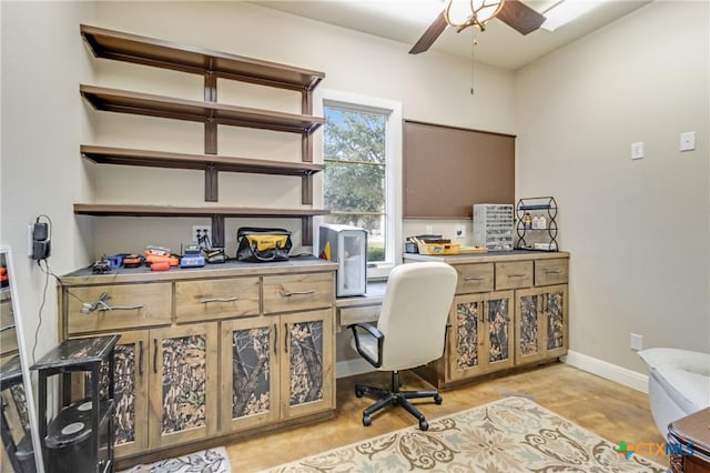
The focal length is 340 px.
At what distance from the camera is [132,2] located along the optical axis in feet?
7.14

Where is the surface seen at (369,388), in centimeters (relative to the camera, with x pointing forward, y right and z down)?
(242, 11, 107)

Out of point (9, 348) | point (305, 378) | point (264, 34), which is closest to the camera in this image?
point (9, 348)

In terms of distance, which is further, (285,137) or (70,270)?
(285,137)

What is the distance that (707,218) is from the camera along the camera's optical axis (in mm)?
2252

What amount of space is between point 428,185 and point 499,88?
1.38 m

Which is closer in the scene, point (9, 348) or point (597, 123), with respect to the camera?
point (9, 348)

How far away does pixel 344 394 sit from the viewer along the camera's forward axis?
2523mm

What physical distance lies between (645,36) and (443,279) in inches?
96.9

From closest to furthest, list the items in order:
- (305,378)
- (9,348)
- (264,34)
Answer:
(9,348), (305,378), (264,34)

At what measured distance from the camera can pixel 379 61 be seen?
9.61ft

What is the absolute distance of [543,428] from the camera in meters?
2.07

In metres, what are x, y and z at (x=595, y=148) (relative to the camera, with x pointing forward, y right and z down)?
(2.89, 2.03, -0.75)

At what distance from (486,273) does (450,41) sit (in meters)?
2.03

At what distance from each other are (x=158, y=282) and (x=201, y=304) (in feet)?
0.79

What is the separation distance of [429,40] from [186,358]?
2346mm

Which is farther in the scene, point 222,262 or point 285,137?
point 285,137

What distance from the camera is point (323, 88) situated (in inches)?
106

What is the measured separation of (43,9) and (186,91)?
0.88m

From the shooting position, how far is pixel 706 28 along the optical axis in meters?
2.24

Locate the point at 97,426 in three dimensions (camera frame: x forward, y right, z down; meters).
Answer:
(1.33, -1.00, 0.74)

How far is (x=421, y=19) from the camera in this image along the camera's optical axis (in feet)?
8.76

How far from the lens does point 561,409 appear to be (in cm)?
229
